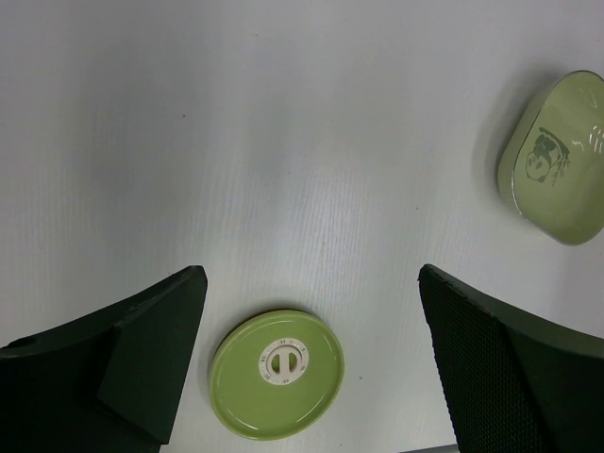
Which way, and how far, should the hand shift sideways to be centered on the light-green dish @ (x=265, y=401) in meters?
left 0.036 metres
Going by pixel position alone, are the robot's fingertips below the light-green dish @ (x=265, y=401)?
no
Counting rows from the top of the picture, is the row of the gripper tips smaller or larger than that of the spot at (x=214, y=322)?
smaller
